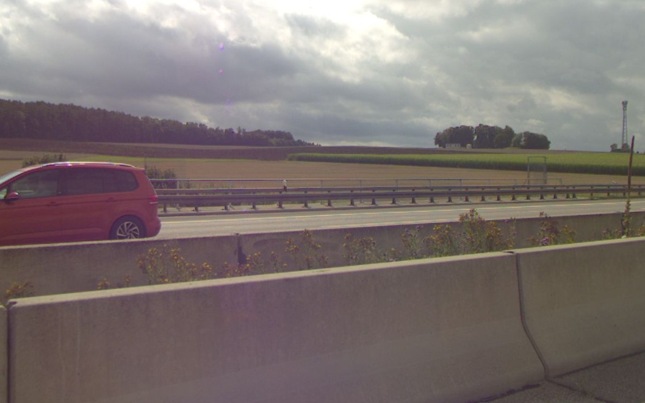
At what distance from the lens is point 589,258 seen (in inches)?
208

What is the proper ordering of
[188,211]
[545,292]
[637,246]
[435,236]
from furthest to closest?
[188,211] > [435,236] > [637,246] > [545,292]

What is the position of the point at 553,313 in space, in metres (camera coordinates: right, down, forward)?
(1.69, 0.79, 4.86)

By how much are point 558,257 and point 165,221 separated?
8091 mm

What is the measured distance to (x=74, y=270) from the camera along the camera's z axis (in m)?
4.74

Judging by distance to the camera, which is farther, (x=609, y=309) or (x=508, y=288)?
(x=609, y=309)

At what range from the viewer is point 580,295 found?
517 cm

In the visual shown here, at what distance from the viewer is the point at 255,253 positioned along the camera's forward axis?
556 cm

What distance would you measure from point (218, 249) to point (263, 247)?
0.52 metres

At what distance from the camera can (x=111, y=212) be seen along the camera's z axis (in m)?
10.9

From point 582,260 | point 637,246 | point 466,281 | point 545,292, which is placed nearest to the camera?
point 466,281

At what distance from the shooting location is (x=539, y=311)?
15.8 ft

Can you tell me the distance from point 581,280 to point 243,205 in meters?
8.29

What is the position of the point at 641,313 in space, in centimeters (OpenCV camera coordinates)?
(263, 89, 558)

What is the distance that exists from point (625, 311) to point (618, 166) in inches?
78.9

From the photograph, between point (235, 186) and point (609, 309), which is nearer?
point (609, 309)

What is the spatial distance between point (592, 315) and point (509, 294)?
0.96m

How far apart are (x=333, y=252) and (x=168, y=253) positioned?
2.25 m

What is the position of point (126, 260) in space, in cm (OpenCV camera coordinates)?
(-168, 49, 499)

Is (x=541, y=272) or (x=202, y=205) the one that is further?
(x=202, y=205)

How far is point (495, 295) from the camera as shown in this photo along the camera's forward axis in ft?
14.8

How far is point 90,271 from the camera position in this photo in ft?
15.7

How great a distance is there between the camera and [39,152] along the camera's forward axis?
149 ft
